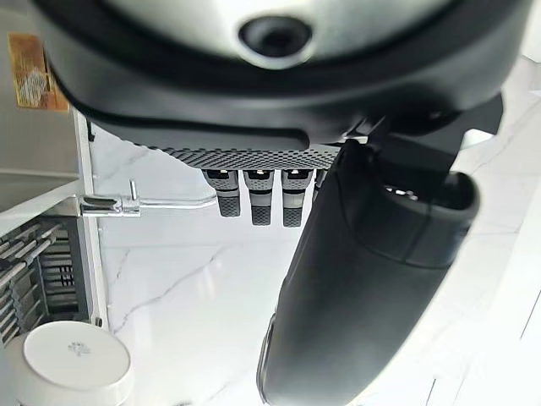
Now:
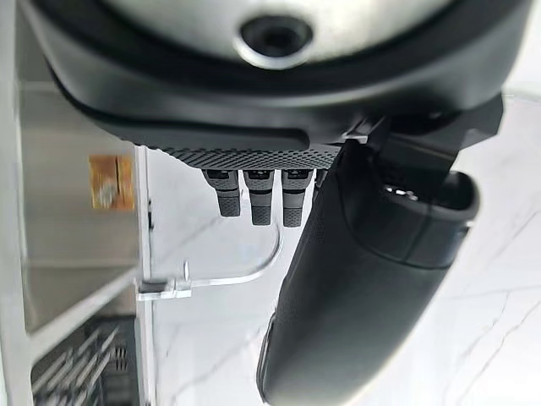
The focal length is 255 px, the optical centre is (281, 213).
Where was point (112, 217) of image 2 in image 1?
[41, 119]
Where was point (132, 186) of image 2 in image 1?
hidden
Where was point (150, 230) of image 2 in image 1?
[90, 140]
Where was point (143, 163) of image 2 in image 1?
hidden
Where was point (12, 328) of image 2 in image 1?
out of view
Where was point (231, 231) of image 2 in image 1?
hidden
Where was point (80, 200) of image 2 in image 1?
[1, 93]
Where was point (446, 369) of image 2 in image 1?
hidden
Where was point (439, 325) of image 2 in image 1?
hidden
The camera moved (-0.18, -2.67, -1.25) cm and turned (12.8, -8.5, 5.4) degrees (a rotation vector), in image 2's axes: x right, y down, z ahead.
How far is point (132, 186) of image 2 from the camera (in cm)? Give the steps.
Match in image 1: hidden, so can't triangulate
Estimated depth: about 51.8 cm
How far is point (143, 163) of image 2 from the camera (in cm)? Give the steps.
Match in image 1: hidden, so can't triangulate
Estimated depth: about 55.0 cm
